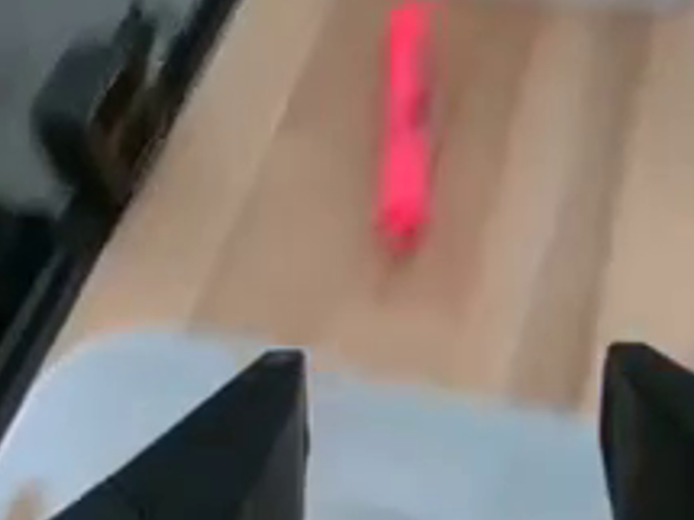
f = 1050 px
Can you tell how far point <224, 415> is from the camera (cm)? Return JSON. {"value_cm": 8.6}
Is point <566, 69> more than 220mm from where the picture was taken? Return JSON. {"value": true}
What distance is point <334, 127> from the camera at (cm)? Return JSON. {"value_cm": 43.3}
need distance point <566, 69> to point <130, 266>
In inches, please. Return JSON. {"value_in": 7.7}
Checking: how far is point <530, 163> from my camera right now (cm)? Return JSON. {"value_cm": 41.0}
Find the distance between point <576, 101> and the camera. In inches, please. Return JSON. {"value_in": 16.8}
